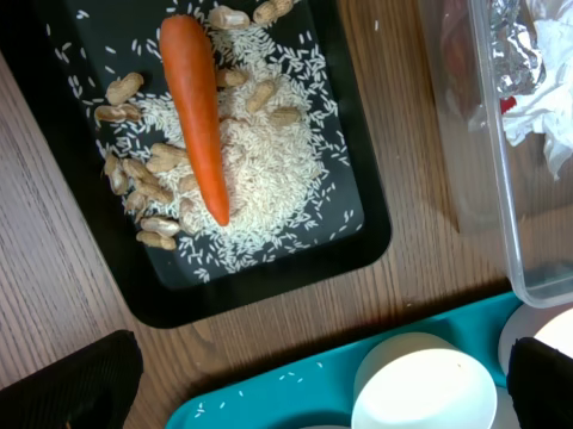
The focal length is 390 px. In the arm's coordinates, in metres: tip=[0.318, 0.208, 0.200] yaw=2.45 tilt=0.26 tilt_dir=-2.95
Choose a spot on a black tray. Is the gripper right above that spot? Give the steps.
Black tray: at (170, 299)
Where the gripper would land: (280, 193)
Gap right in the picture ≈ -0.083 m
Gap up in the picture ≈ -0.080 m
Picture right, in the arm's axes = (cos(yaw), sin(yaw)) = (cos(2.45), sin(2.45)) = (-0.770, 0.638)
Picture up, in the arm's axes = (-sin(yaw), cos(yaw)) = (-0.638, -0.770)
Move = gap right · picture right + gap up · picture up = -0.083 · (-0.770, 0.638) + (-0.080) · (-0.638, -0.770) = (0.115, 0.009) m
New position = tip + move = (0.318, 0.208) + (0.115, 0.009) = (0.433, 0.217) m
Distance to move = √(0.115² + 0.009²) = 0.115 m
Lined up (within 0.02 m)? 0.115 ≥ 0.02, so no
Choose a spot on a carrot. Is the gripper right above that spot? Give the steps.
Carrot: at (185, 43)
Where the gripper would land: (280, 193)
Gap right in the picture ≈ -0.055 m
Gap up in the picture ≈ 0.096 m
Picture right, in the arm's axes = (cos(yaw), sin(yaw)) = (cos(2.45), sin(2.45)) = (-0.770, 0.638)
Picture up, in the arm's axes = (-sin(yaw), cos(yaw)) = (-0.638, -0.770)
Move = gap right · picture right + gap up · picture up = -0.055 · (-0.770, 0.638) + 0.096 · (-0.638, -0.770) = (-0.019, -0.109) m
New position = tip + move = (0.318, 0.208) + (-0.019, -0.109) = (0.299, 0.099) m
Distance to move = √((-0.019)² + (-0.109)²) = 0.111 m
Lined up (within 0.02 m)? 0.111 ≥ 0.02, so no
